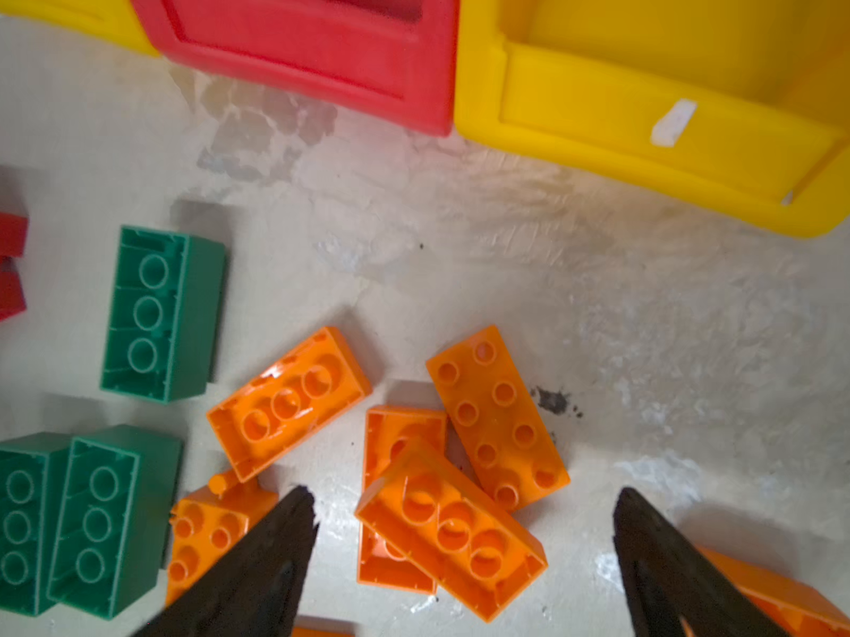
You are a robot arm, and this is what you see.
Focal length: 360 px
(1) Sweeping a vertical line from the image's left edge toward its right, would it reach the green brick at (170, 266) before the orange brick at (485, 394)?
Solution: Yes
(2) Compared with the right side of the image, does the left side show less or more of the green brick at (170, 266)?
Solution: More
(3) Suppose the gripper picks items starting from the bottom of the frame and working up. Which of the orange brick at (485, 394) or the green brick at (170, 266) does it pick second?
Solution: The green brick
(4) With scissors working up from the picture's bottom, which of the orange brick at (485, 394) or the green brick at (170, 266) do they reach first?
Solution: The orange brick
